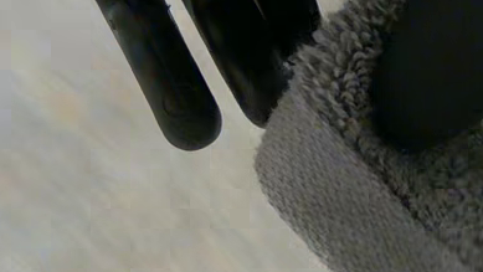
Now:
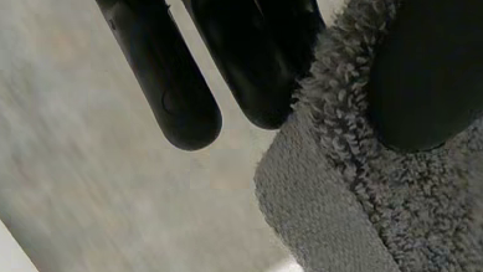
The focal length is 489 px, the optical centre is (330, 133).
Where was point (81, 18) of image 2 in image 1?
[29, 149]
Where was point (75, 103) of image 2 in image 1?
[28, 257]
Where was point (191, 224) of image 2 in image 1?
out of view
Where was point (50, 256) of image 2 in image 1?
out of view
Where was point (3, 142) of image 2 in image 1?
out of view
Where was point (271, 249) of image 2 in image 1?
out of view
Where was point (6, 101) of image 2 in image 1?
out of view
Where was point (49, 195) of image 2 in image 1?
out of view
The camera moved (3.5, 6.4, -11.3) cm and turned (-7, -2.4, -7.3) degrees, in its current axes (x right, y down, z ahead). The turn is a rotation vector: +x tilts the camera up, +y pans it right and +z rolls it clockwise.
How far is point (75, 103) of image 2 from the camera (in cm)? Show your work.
Match in image 1: (28, 257)
Lens distortion: small
Without the rotation = (28, 257) rotated by (7, 2.4, 7.3) degrees = (52, 157)
Shift in y = 157 - 103 = 54 px
Pixels from centre = 157 - 133 = 24 px
Depth = (focal length × move down - pixels from centre × move ahead) / shift = (489 × 6.4 - 24 × (-11.3)) / 54 = (3129.6 - (-271.2)) / 54 = 3400.8 / 54 = 63.0 cm
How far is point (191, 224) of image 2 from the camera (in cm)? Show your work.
Match in image 1: out of view, so can't triangulate
Estimated depth ≈ 66.7 cm
